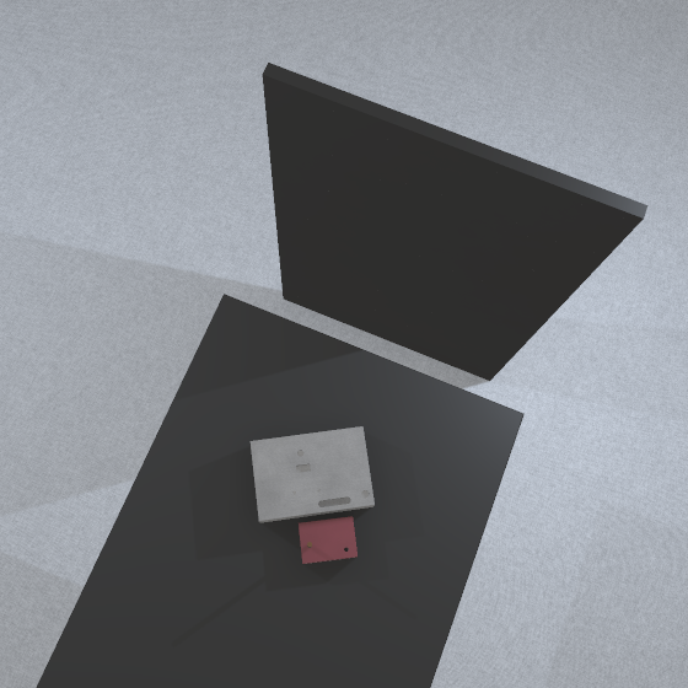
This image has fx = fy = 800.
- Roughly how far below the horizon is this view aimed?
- 74 deg
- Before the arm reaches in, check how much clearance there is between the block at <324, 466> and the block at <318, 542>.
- 9 millimeters
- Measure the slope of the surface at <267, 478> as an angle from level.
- 0 deg
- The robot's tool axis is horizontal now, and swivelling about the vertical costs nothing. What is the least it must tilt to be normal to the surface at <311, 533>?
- 90 deg
